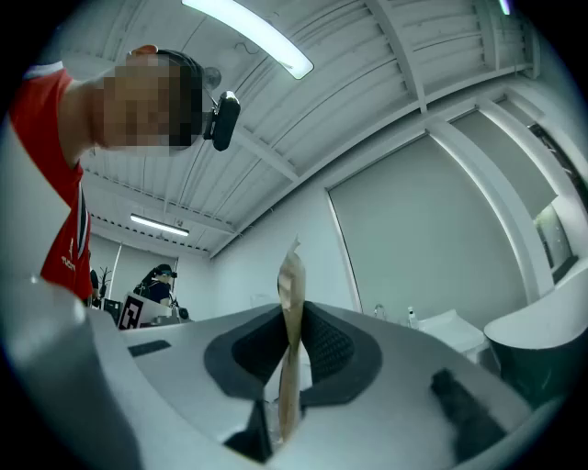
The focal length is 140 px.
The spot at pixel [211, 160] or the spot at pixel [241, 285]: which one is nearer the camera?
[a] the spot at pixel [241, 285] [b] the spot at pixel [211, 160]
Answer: [b] the spot at pixel [211, 160]
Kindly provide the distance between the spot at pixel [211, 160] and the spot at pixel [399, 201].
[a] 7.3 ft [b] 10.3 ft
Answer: [a] 7.3 ft
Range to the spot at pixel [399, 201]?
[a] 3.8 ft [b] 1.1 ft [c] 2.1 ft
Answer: [a] 3.8 ft
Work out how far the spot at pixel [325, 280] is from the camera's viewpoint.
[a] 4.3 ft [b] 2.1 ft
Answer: [a] 4.3 ft
